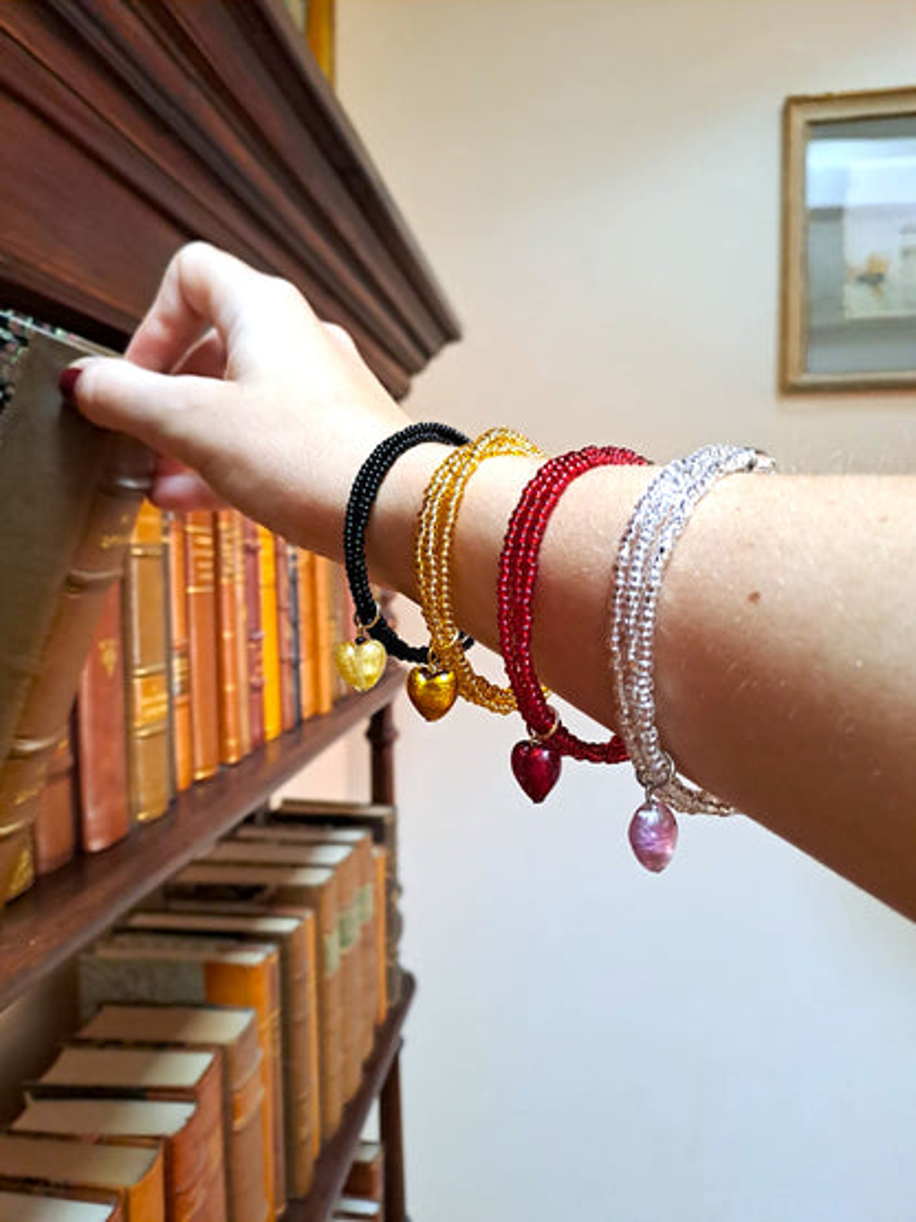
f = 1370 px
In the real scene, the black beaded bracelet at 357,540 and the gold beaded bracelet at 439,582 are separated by 1.0 inches, point to point.
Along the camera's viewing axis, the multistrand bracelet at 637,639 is 12.7 inches out.
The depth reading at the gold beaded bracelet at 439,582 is 14.2 inches.
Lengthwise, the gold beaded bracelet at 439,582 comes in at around 2.9 inches.
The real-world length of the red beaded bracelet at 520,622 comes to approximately 3.4 inches.
